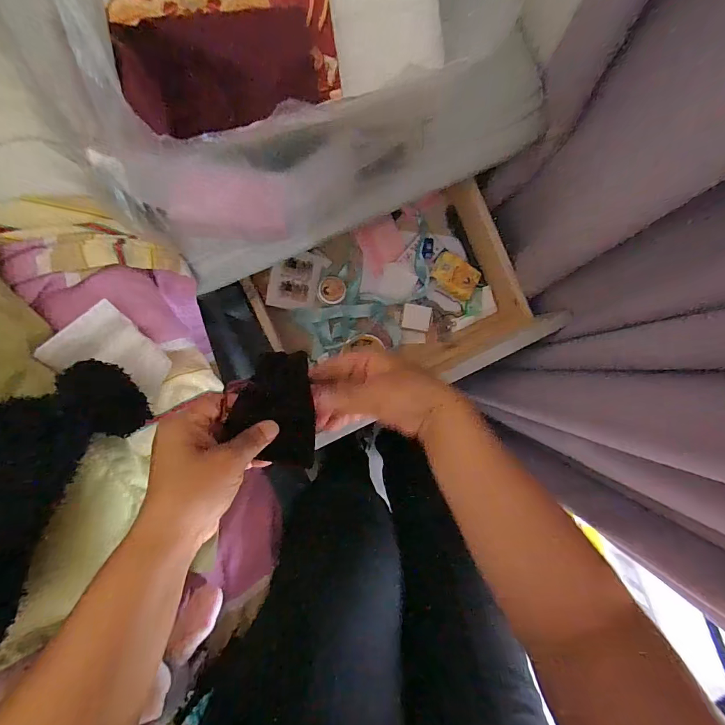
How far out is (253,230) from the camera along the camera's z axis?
32.0 centimetres

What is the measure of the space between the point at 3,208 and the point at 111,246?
84mm

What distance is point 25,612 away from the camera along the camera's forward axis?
0.26 meters

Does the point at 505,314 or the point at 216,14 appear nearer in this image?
the point at 216,14

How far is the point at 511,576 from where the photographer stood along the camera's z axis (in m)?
0.30

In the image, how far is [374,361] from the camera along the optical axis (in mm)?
356

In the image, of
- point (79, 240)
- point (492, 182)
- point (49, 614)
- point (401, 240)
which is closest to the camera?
point (49, 614)

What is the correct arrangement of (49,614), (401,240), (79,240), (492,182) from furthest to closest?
1. (401,240)
2. (492,182)
3. (79,240)
4. (49,614)

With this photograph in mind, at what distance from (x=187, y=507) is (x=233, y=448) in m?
0.05

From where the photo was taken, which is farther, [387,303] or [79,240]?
[387,303]

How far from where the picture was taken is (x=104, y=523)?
0.30 metres

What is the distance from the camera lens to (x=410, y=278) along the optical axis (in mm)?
562

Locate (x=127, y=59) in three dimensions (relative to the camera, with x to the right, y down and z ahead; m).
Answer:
(-0.155, -0.200, 0.259)

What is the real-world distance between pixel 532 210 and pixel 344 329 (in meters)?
0.28

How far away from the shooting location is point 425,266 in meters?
0.56

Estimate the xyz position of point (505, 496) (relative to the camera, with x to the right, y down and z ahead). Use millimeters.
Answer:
(116, 109, 319)

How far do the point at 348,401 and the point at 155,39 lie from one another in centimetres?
29.7

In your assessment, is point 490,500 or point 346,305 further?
point 346,305

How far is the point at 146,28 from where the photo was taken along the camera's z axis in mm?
260

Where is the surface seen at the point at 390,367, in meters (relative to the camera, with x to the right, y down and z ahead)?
(0.026, 0.004, 0.356)

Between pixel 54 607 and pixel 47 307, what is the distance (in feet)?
0.73

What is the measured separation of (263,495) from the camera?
1.288ft

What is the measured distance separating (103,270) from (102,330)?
53 millimetres
